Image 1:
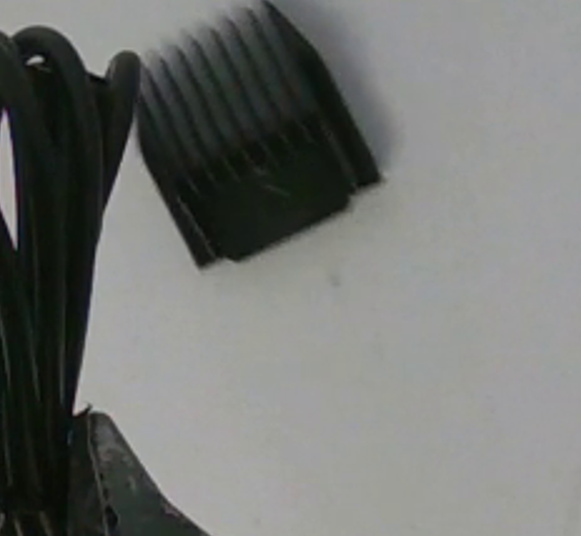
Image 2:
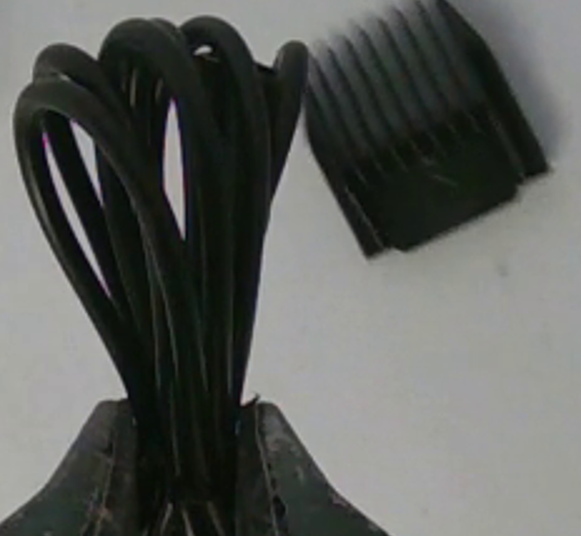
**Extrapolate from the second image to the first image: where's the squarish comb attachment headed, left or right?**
Left

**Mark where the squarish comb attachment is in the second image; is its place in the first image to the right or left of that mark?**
Left

